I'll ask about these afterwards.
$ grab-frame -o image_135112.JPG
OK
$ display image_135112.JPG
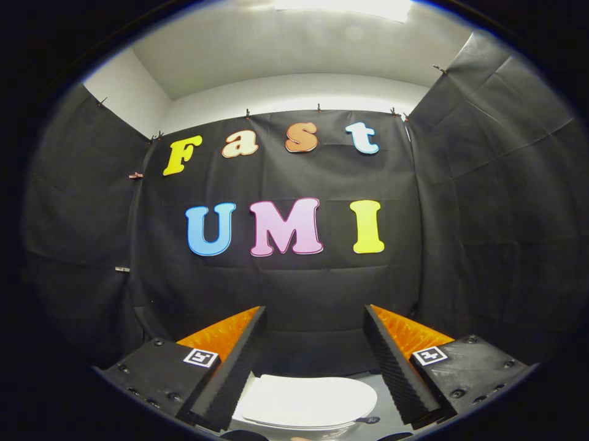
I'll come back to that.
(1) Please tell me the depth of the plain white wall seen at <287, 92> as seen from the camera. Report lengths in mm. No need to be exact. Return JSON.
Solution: {"result_mm": 1518}
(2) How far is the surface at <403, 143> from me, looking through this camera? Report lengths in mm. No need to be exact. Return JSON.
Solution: {"result_mm": 1226}
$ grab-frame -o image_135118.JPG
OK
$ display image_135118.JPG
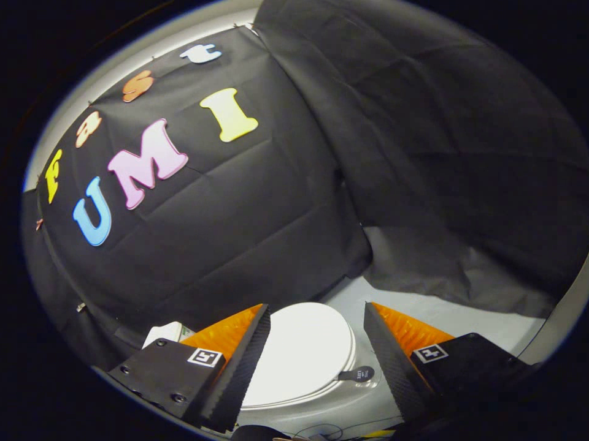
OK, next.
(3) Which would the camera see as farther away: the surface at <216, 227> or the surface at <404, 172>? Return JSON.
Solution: {"result": "surface at <216, 227>"}
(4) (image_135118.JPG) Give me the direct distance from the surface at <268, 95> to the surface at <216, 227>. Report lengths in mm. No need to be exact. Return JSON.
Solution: {"result_mm": 724}
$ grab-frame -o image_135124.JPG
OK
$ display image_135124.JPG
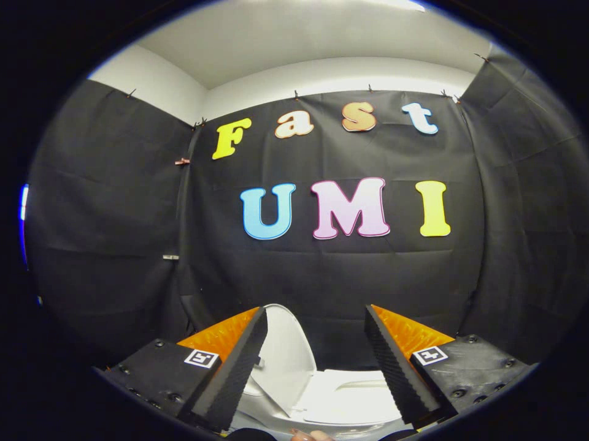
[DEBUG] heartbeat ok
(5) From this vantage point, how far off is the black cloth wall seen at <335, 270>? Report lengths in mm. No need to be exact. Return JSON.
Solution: {"result_mm": 897}
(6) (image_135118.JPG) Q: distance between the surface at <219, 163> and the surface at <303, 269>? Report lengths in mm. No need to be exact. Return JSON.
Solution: {"result_mm": 654}
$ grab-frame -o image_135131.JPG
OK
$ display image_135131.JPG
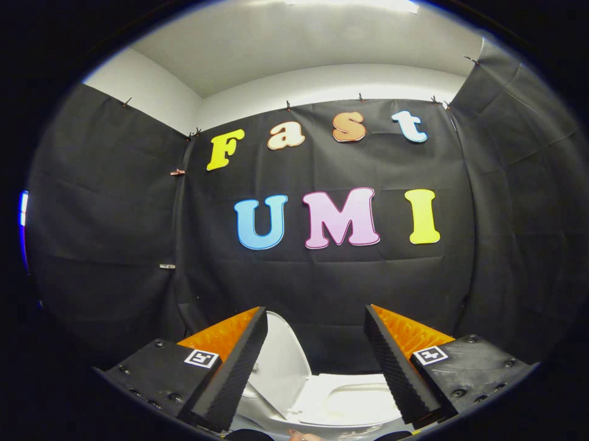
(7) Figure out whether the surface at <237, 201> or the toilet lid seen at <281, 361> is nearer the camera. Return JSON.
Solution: {"result": "toilet lid seen at <281, 361>"}
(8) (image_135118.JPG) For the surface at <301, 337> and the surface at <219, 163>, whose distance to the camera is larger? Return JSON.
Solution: {"result": "surface at <219, 163>"}
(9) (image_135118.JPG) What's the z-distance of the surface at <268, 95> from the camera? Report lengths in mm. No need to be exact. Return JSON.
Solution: {"result_mm": 763}
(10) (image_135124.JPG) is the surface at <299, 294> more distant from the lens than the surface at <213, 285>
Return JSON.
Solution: {"result": false}
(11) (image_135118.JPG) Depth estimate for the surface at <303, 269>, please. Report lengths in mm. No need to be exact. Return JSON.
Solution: {"result_mm": 920}
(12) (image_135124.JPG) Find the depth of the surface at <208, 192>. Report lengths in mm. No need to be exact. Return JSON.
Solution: {"result_mm": 1217}
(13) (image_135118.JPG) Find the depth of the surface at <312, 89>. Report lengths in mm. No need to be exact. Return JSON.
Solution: {"result_mm": 714}
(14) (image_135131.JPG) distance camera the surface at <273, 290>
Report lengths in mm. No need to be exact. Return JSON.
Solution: {"result_mm": 990}
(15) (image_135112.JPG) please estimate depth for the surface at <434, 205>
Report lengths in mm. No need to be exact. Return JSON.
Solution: {"result_mm": 955}
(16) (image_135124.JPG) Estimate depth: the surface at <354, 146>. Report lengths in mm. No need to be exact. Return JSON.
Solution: {"result_mm": 1043}
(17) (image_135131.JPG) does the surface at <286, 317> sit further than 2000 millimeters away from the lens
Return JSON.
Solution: {"result": false}
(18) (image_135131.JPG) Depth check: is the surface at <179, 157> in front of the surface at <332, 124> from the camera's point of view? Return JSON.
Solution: {"result": false}
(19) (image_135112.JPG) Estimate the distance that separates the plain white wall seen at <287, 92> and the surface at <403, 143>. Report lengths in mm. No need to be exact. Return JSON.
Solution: {"result_mm": 1175}
